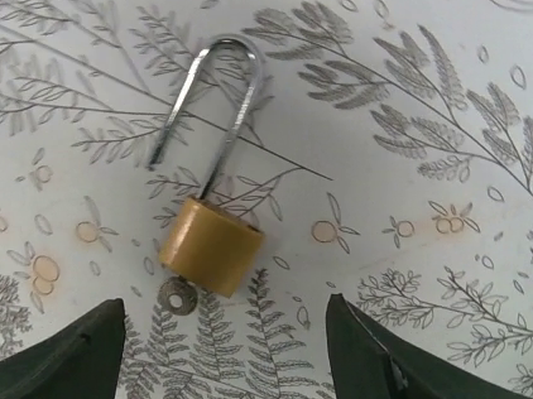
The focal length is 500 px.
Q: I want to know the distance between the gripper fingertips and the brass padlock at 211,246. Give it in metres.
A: My estimate: 0.029 metres.
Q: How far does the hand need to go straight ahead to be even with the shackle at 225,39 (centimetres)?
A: 7.4 centimetres or so.
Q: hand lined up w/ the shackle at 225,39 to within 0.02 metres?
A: Nope
